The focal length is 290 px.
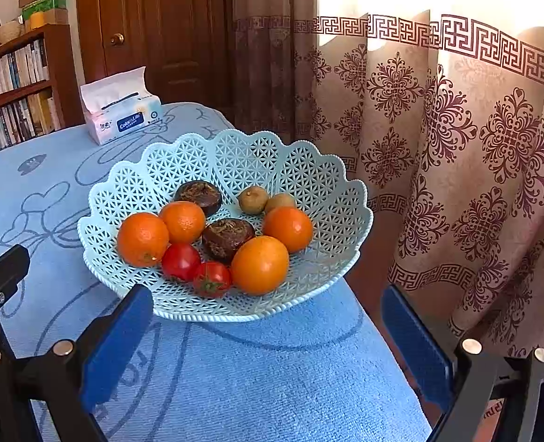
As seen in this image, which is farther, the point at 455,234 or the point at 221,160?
the point at 455,234

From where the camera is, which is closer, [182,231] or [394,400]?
[394,400]

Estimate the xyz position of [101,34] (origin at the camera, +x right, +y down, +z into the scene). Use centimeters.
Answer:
(-82.6, -89.5, 99.2)

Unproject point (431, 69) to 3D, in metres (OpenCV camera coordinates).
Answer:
(0.269, -0.246, 0.376)

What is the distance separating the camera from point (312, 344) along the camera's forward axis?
0.535 ft

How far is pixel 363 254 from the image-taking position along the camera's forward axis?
0.749 metres

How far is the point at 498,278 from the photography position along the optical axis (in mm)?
275

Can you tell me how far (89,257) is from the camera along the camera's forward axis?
0.147 meters

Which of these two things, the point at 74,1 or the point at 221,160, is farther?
the point at 74,1

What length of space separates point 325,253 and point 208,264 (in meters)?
0.083

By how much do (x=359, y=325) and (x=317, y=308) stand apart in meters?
0.031

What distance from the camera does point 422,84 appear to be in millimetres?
478

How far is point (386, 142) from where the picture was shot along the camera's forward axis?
554 millimetres

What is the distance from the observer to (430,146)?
0.339m

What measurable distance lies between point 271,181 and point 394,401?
22.0 cm

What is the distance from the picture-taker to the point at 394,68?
0.456m

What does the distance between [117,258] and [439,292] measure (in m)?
0.559
